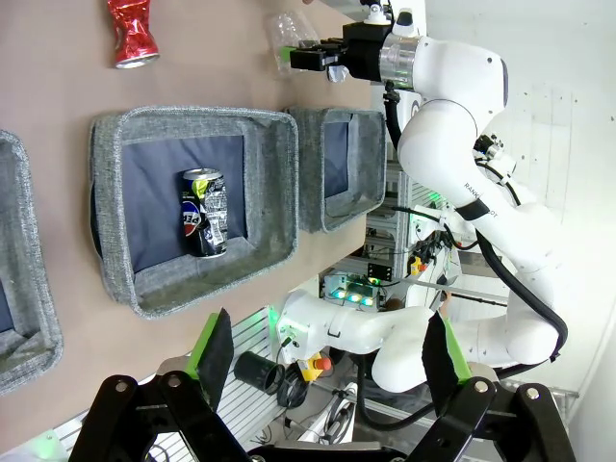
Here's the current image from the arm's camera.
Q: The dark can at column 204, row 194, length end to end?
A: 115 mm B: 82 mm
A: A: 115 mm
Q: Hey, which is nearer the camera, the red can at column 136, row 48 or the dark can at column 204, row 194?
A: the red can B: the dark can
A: A: the red can
